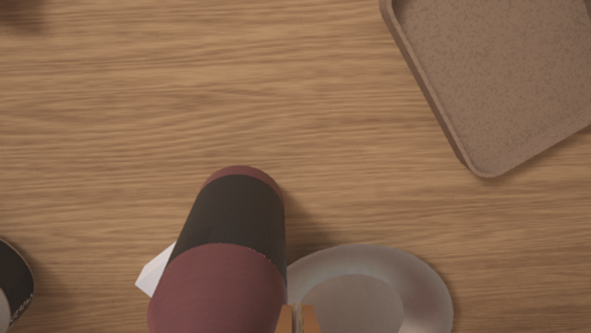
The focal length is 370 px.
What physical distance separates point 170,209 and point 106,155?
53 mm

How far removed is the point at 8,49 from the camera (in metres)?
0.21

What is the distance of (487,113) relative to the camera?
23.2cm

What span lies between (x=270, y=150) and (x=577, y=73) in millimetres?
194

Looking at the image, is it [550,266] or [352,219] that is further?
[550,266]

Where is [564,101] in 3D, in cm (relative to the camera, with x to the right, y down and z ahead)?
(16.8, -4.1, 23.1)

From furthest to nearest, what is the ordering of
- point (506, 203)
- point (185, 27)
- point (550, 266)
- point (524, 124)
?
point (550, 266) → point (506, 203) → point (524, 124) → point (185, 27)

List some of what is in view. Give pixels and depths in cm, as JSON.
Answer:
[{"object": "plate", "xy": [369, 291], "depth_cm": 27.9}, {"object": "tray", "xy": [498, 72], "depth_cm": 22.2}, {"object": "bottle", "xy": [226, 260], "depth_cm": 14.7}]

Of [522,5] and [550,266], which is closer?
[522,5]

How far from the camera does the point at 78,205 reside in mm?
246

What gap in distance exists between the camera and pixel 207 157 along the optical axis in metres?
0.24

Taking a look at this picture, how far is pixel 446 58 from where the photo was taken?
0.22 metres

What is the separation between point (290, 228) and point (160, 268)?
0.09 m

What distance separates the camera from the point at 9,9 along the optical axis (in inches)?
7.90

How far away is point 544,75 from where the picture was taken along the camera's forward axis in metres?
0.22

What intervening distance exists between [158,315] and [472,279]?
0.784ft

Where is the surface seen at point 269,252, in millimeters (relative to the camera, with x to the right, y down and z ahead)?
(-12, 39, 167)

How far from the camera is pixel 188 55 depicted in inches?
8.41
